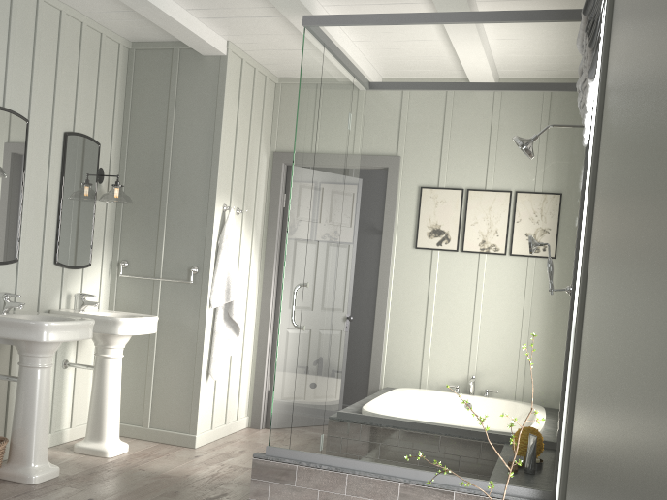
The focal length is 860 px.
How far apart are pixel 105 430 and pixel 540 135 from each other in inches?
129

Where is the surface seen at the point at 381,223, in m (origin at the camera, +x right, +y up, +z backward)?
(0.20, 0.11, -3.61)

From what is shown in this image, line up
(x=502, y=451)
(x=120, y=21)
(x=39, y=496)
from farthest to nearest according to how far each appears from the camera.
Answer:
(x=120, y=21) > (x=39, y=496) > (x=502, y=451)

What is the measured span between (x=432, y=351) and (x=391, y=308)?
9.6 inches

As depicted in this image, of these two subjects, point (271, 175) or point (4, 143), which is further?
point (271, 175)

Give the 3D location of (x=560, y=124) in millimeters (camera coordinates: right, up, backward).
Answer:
(875, 483, -3448)

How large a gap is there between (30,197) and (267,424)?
9.09 feet

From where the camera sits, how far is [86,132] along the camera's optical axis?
5.55m

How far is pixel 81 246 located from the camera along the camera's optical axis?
18.2ft

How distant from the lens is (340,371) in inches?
142

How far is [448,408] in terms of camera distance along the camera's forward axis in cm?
350

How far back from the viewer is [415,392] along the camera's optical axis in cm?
353

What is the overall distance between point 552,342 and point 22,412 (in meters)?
2.81

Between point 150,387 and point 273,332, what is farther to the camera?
point 273,332

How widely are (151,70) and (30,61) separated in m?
1.18

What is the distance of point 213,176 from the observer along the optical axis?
19.1 ft

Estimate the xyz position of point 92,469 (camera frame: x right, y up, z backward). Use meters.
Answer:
(-1.42, -1.29, -4.89)

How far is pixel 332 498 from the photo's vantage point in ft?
11.7

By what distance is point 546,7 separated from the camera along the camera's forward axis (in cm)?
477

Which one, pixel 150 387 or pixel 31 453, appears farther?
pixel 150 387

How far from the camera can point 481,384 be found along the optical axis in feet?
11.4

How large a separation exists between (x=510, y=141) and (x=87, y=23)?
317 centimetres

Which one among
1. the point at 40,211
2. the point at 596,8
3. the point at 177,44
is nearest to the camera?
the point at 596,8
